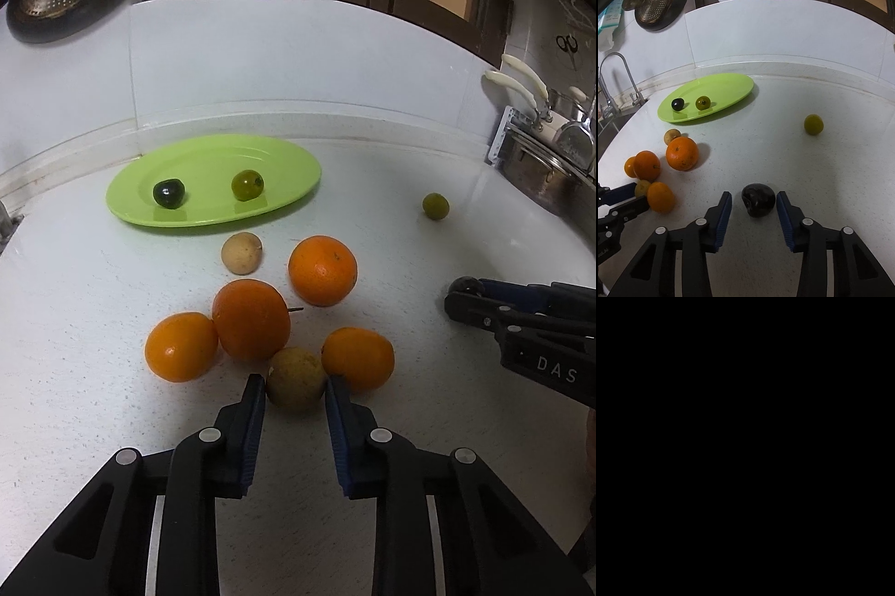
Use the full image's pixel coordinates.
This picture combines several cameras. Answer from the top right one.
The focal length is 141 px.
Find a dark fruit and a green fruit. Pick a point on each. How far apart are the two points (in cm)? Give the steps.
Dark fruit: pixel (758, 202), depth ≈ 10.8 cm
Green fruit: pixel (813, 124), depth ≈ 17.2 cm
Gap across the image ≈ 10.9 cm
Depth gap = 17.2 - 10.8 = 6.4 cm
Total distance = √(gap across the image² + depth gap²) = √(10.9² + 6.4²) = 12.6 cm
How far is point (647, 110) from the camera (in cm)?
30.4
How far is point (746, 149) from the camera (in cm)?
17.6
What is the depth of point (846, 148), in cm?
16.6
